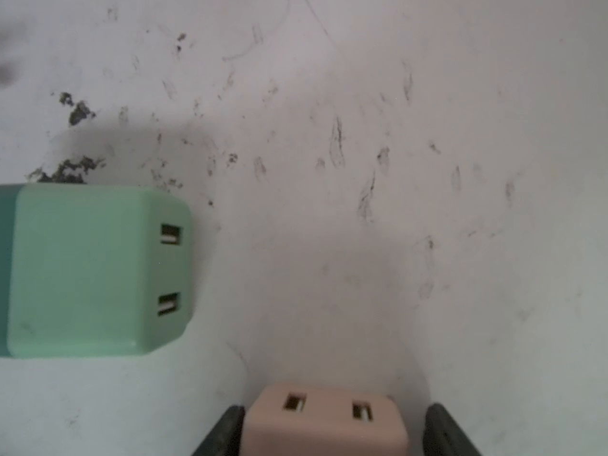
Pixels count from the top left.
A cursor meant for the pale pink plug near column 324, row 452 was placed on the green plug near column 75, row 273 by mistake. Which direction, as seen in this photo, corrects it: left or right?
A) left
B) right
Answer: B)
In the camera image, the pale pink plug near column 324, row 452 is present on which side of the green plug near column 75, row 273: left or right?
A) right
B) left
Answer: A)
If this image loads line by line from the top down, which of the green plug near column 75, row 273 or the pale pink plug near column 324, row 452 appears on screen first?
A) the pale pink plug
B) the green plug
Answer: B)
